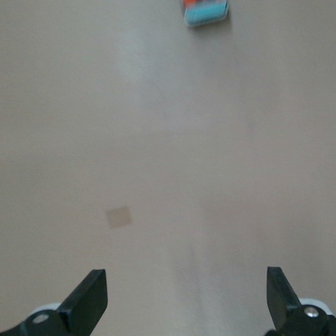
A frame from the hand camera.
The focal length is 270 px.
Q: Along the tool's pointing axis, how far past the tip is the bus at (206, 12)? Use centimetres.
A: 18
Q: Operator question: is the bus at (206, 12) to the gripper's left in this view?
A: no
